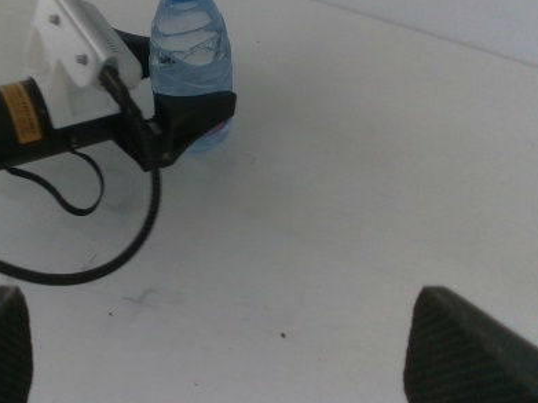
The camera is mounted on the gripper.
- To get the tool pointing straight at the bottle @ [187, 37], which way do I go and by how much? (Unit: millimeters)
- left by 6 millimetres and up by 6 millimetres
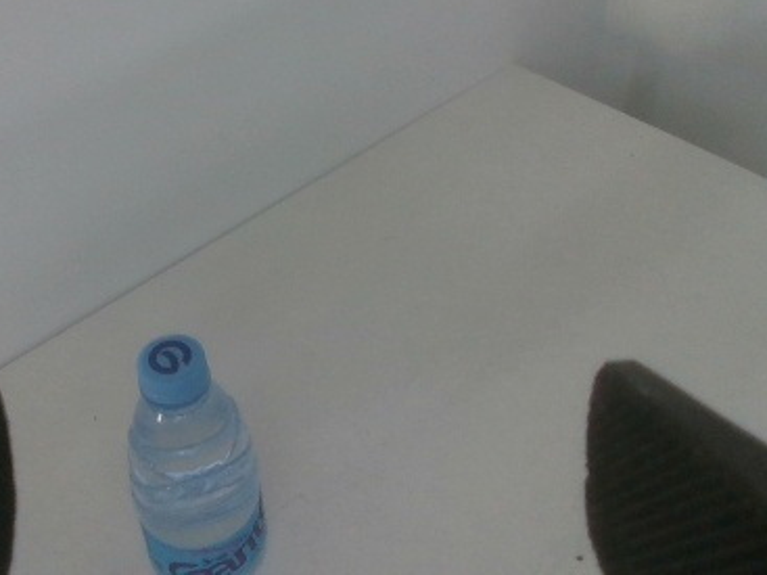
- To get the tool pointing straight at the bottle, which way do I go and by how much? (Unit: millimeters)
- left by 36 millimetres and down by 202 millimetres
